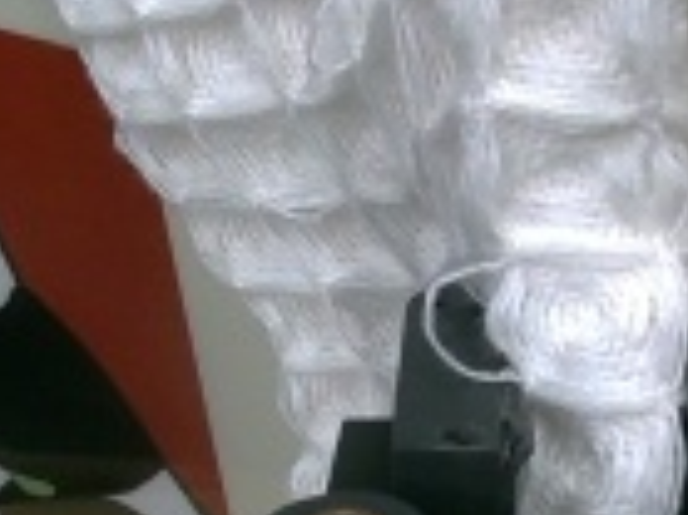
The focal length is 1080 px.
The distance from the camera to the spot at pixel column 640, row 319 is 8 cm.
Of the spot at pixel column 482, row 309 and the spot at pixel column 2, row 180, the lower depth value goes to the spot at pixel column 482, row 309.
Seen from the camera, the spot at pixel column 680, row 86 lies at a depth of 8 cm.
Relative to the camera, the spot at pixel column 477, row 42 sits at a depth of 8 cm.
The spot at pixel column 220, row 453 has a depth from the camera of 18 cm.
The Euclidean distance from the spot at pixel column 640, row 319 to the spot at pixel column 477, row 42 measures 2 cm.
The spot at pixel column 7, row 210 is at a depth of 17 cm.
